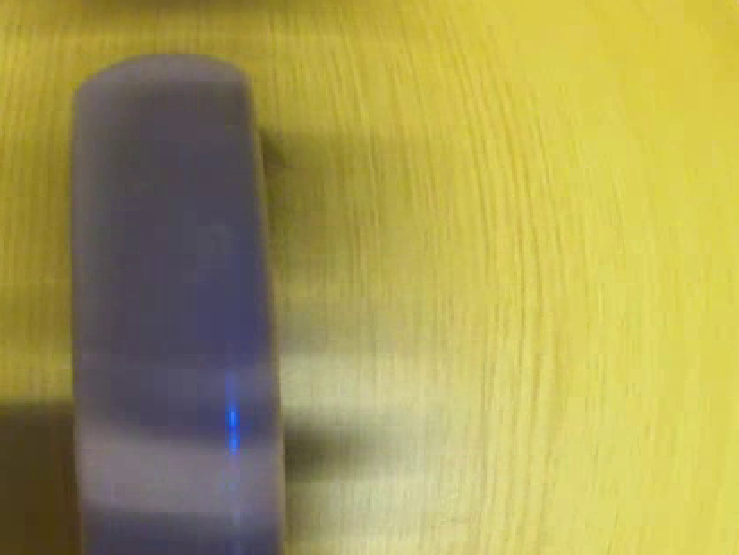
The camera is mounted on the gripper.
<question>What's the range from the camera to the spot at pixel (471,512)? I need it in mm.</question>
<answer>143mm</answer>
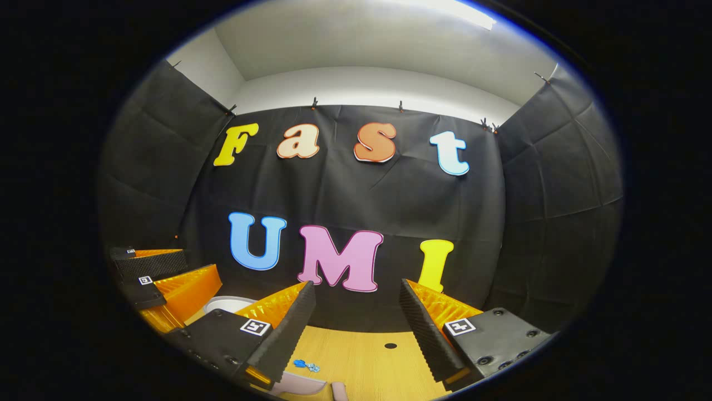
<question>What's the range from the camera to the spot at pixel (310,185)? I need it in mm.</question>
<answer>941mm</answer>
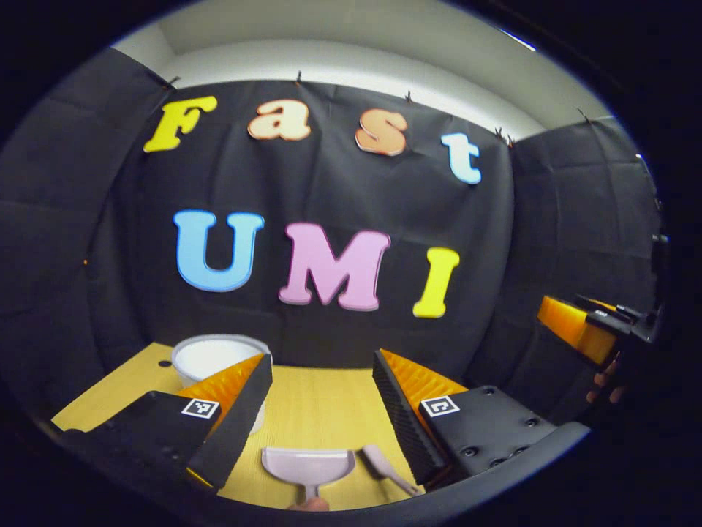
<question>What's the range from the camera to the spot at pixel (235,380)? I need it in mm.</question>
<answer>92mm</answer>
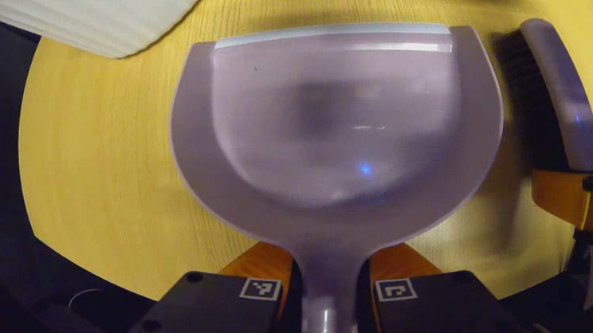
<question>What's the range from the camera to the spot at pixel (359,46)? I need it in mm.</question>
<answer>114mm</answer>
